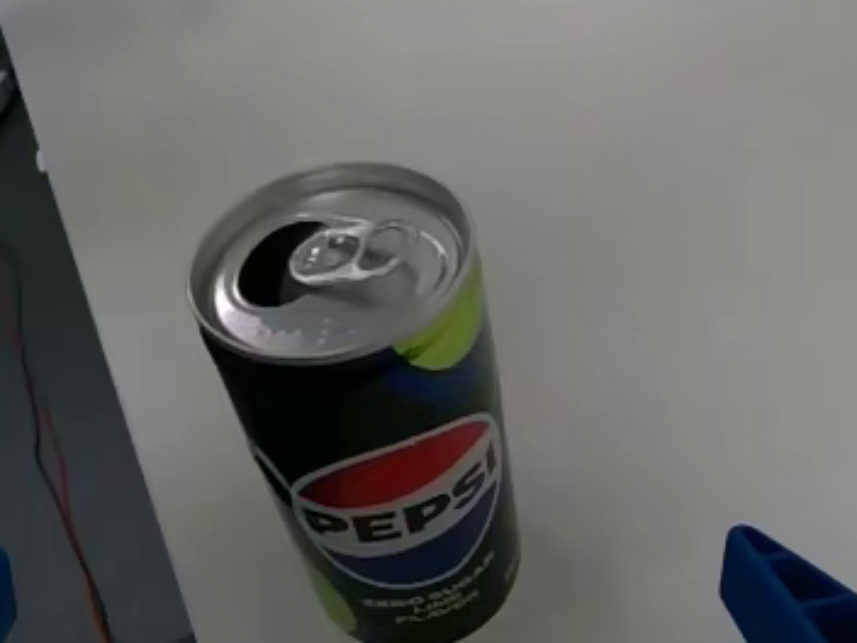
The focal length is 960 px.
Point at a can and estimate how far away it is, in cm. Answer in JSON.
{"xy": [359, 349], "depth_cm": 15.6}
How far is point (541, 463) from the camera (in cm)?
25.2
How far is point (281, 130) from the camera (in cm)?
39.6
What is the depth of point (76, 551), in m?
1.288
